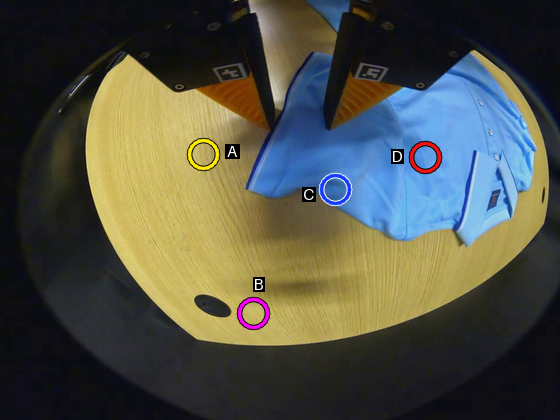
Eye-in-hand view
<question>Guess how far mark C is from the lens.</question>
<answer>14.3 cm</answer>
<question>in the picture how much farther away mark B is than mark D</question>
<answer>8.5 cm</answer>
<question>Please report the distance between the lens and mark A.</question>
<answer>15.0 cm</answer>
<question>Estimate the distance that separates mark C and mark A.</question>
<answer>11.9 cm</answer>
